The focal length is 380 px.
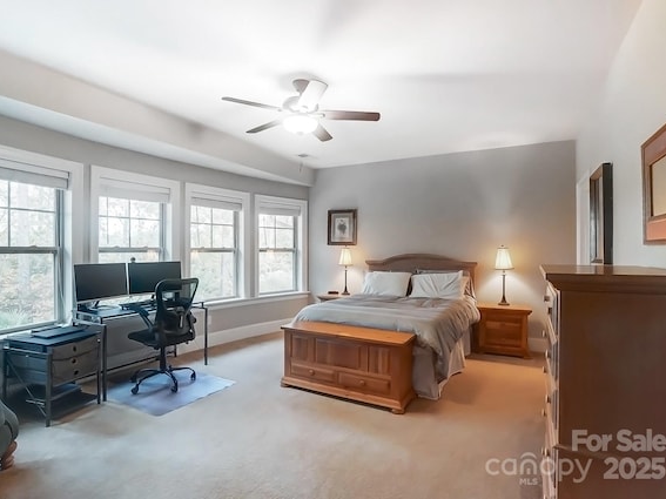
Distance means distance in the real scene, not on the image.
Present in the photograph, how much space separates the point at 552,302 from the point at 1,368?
12.9 ft

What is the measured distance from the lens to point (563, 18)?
2.20 metres

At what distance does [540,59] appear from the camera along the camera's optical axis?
268 cm

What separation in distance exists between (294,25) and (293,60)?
0.43 metres

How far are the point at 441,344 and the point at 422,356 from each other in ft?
0.63

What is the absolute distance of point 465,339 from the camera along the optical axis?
4638 millimetres

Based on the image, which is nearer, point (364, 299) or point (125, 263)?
point (125, 263)

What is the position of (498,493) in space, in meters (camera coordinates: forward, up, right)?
(2.11, -1.32, 0.89)

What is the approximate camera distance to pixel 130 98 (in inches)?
132

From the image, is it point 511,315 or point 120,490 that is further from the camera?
point 511,315

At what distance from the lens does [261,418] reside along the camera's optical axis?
2.94 metres

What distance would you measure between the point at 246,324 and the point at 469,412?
336cm

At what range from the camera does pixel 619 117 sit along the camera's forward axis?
8.46 ft

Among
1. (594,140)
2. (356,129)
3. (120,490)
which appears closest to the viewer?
(120,490)

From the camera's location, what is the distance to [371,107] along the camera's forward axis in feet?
11.7

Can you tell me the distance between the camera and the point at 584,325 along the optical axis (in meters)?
1.32

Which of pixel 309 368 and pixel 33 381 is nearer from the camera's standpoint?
pixel 33 381

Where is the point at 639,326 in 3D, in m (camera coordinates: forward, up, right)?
(1.26, -0.25, 0.97)

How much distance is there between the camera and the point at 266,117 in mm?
3901

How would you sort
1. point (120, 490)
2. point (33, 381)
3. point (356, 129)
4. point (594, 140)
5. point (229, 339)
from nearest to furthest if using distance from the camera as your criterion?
point (120, 490)
point (33, 381)
point (594, 140)
point (356, 129)
point (229, 339)

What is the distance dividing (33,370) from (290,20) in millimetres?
3032

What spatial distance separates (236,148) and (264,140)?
361 mm

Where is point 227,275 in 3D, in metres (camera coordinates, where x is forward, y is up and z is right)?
(5.39, -0.37, -1.51)
